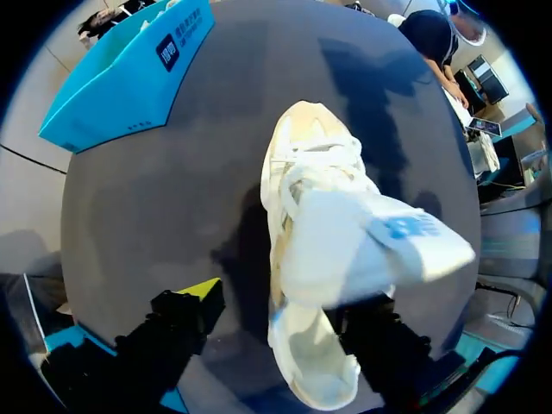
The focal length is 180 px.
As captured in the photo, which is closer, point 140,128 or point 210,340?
point 210,340

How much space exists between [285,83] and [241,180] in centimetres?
16.8

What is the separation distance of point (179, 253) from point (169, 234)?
0.089 ft

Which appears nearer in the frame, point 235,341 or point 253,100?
point 235,341

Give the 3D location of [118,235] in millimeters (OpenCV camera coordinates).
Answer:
(-229, 36, 195)

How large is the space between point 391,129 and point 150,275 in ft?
1.335

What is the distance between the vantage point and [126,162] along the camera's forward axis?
20.8 cm

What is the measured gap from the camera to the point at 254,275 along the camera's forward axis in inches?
7.66

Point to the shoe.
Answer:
(315, 191)

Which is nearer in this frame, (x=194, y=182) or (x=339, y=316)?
(x=339, y=316)

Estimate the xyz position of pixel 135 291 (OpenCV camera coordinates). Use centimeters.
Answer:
(-19.7, 11.4, 18.6)

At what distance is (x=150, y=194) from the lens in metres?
0.203

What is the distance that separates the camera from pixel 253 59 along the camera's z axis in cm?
23.3

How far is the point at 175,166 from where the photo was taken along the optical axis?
20.8 centimetres

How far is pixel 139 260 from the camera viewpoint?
0.629ft

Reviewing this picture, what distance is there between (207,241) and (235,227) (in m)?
0.038

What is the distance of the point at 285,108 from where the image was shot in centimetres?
22.0

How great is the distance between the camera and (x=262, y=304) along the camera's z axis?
0.626 ft
